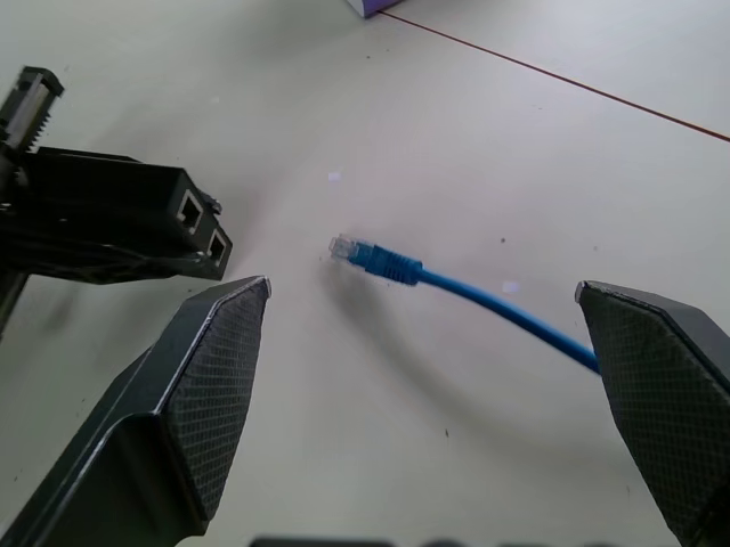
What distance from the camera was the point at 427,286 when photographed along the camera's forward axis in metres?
0.176

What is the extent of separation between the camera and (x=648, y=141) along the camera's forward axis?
0.192 meters

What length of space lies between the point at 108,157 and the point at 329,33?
173mm

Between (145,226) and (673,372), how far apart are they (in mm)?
142

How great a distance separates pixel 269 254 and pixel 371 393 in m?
0.075

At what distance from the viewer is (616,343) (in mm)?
87

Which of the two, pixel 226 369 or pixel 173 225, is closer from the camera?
pixel 226 369

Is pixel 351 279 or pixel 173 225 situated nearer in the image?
pixel 173 225

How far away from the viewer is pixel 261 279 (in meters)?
0.099

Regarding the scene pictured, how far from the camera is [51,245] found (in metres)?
0.148

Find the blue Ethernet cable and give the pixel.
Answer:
[455, 286]

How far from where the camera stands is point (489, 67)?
9.07 inches

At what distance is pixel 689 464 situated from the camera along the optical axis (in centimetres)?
6.6

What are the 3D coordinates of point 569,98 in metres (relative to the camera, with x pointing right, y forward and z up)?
(0.100, 0.211, 0.083)

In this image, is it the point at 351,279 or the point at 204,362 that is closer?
the point at 204,362

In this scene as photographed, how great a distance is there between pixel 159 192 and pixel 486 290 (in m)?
0.118

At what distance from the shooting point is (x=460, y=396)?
0.507 feet

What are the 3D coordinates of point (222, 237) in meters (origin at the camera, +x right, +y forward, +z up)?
(-0.055, 0.181, 0.014)
